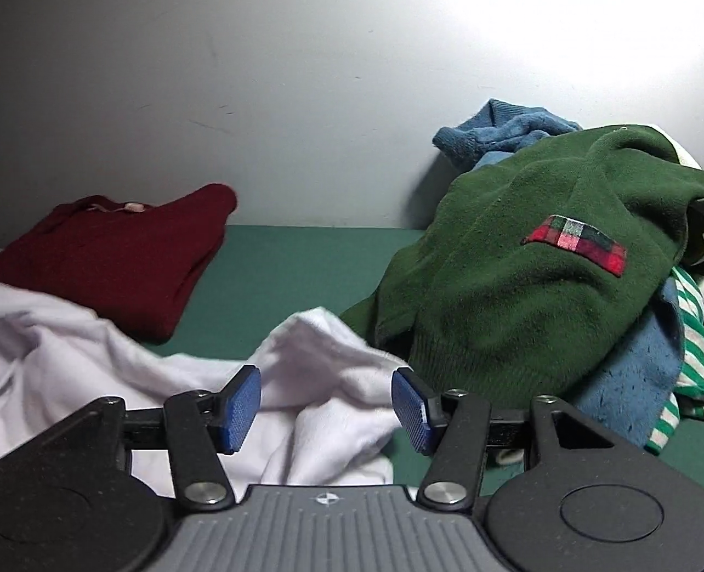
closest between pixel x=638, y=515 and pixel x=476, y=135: Pixel x=638, y=515.
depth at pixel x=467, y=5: 0.346 m.
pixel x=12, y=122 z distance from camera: 0.430 m.
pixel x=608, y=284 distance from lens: 0.217 m.
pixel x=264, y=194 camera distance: 0.490 m.
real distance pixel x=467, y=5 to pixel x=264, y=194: 0.330 m.
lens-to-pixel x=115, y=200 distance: 0.503 m.
